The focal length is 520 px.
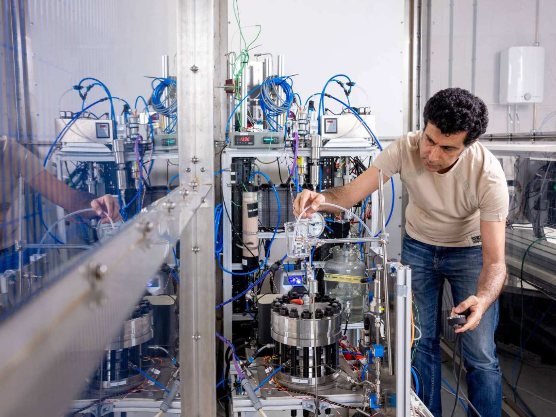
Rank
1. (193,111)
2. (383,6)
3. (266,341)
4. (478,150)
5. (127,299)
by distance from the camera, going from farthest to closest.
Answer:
(383,6), (266,341), (478,150), (193,111), (127,299)

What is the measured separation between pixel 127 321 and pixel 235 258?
258 centimetres

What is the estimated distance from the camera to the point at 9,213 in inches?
11.8

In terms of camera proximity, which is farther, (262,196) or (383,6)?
(383,6)

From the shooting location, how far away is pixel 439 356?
2.38 m

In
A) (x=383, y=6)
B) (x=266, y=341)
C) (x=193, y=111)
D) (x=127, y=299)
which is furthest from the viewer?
(x=383, y=6)

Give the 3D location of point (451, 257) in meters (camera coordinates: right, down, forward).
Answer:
(0.75, 0.21, 2.30)

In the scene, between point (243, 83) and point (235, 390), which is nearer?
point (235, 390)

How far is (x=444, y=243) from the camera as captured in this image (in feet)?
7.57

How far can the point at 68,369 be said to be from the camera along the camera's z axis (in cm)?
36

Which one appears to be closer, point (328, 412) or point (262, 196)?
point (328, 412)

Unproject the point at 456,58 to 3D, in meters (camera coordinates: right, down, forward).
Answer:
(1.19, -1.01, 3.56)

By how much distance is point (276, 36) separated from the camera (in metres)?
3.69

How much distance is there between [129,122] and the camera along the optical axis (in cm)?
74

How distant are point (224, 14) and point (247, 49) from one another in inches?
11.7

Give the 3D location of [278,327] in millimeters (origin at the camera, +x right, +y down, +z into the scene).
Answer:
(2, 516, 2276)

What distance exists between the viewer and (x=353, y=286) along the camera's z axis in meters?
3.13

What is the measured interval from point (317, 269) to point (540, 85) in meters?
1.55

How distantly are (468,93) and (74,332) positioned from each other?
190 centimetres

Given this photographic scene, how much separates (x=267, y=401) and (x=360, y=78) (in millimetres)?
2436

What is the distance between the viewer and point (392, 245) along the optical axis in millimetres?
3909

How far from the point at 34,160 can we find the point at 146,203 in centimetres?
54

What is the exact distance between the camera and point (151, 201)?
942 millimetres
